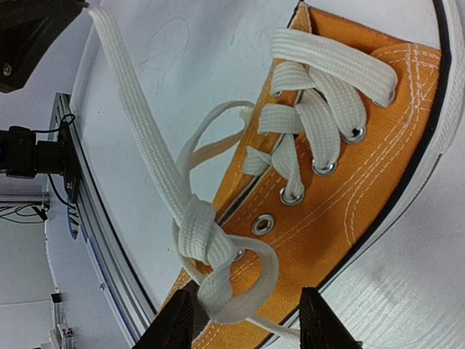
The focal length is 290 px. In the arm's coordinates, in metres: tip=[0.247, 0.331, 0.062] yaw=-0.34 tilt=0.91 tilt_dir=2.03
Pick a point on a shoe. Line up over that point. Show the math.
Shoe: at (351, 122)
Spot straight below the gripper: (269, 291)
Offset right in the image ≈ 0.031 m
Offset up in the image ≈ 0.061 m
Image right, in the arm's axes = (cos(yaw), sin(yaw)) = (cos(-0.34), sin(-0.34)) = (0.943, -0.333)
Image up, in the arm's axes = (-sin(yaw), cos(yaw)) = (0.333, 0.943)
Move = offset right × image right + offset up × image up = 0.031 × (0.943, -0.333) + 0.061 × (0.333, 0.943) = (0.050, 0.047) m
Target = tip + move = (0.247, 0.331) + (0.050, 0.047) = (0.297, 0.378) m
Length of the move = √(0.050² + 0.047²) = 0.069 m
Lined up before moving (within 0.02 m)? 0.069 ≥ 0.02, so no
